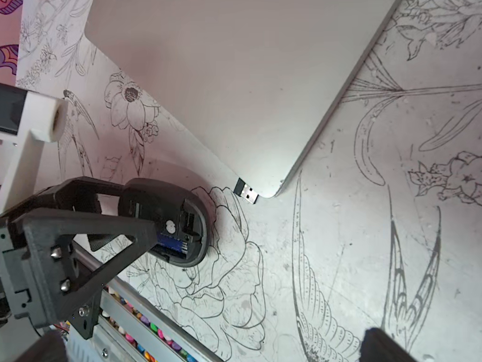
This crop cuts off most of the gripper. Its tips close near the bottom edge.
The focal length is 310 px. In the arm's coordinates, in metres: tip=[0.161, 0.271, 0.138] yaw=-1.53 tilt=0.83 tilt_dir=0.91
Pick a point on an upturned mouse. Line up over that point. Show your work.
Upturned mouse: at (175, 225)
Where the gripper would land: (348, 264)
Error right in the picture ≈ -0.121 m
Error up in the picture ≈ 0.015 m
Picture right, in the arm's axes = (cos(yaw), sin(yaw)) = (cos(-1.53), sin(-1.53)) = (0.041, -0.999)
Picture up, in the arm's axes = (-sin(yaw), cos(yaw)) = (0.999, 0.041)
Move = error right × picture right + error up × picture up = -0.121 × (0.041, -0.999) + 0.015 × (0.999, 0.041) = (0.010, 0.121) m
Goal = tip + move = (0.161, 0.271) + (0.010, 0.121) = (0.171, 0.392) m
Length of the move = √(0.010² + 0.121²) = 0.121 m
Lined up already (within 0.02 m)? 0.121 ≥ 0.02, so no
